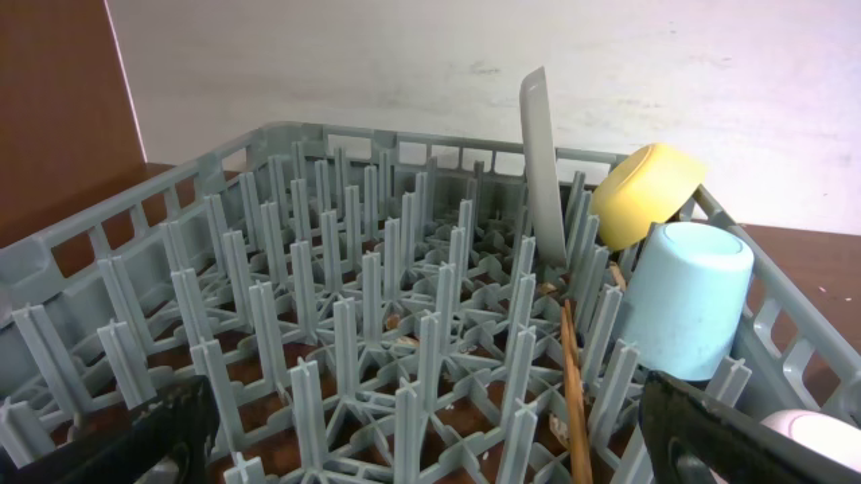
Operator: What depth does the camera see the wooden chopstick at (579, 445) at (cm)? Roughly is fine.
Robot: 25 cm
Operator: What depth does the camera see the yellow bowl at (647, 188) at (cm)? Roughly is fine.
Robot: 39 cm
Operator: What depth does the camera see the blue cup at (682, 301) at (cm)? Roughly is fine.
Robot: 26 cm
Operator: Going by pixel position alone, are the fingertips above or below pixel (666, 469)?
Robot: above
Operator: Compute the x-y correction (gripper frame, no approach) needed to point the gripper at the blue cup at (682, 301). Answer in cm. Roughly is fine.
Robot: right: 15 cm / down: 8 cm
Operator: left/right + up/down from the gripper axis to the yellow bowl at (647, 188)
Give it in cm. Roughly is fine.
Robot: right: 20 cm / down: 6 cm
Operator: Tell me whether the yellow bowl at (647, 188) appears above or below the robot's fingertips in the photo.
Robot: above
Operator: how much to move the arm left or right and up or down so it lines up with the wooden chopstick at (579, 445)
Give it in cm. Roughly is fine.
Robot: right: 9 cm / down: 15 cm
